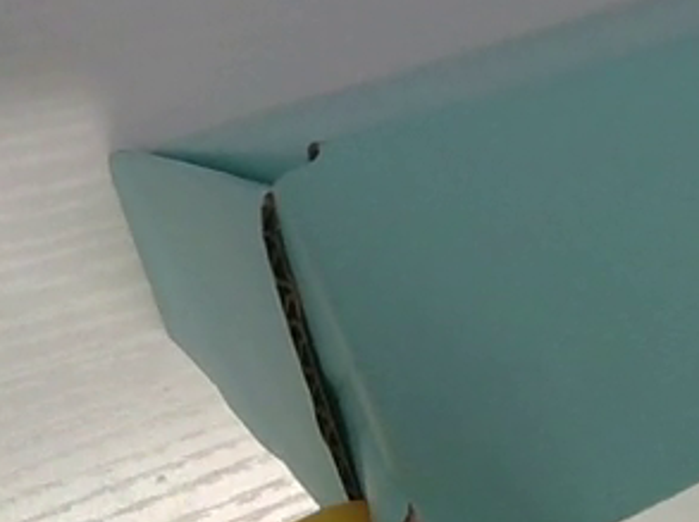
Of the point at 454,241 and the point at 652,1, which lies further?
the point at 652,1

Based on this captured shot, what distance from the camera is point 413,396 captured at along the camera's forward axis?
77 millimetres

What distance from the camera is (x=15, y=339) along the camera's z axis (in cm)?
17.6

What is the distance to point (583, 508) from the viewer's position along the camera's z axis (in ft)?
0.258

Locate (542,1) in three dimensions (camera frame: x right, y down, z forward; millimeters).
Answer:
(44, -59, 209)

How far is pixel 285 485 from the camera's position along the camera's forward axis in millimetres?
203

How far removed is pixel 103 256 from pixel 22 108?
0.031 metres

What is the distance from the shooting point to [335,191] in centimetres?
7.9

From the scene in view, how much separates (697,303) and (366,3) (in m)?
0.124

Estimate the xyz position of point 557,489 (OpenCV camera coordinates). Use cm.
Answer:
(1.7, 1.9, 7.8)

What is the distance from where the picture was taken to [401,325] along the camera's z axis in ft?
0.255

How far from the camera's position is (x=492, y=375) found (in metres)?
0.079

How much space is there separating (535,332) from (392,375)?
1.3cm

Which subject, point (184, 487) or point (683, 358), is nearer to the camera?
point (683, 358)

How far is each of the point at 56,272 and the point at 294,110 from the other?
2.16 inches

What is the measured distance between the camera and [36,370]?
0.584 ft

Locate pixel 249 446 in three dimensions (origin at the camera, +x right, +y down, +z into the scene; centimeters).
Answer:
(-2.1, 3.9, 19.8)

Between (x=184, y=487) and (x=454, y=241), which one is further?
(x=184, y=487)

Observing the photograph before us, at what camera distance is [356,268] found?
78 mm

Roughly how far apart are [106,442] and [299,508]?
0.045 meters
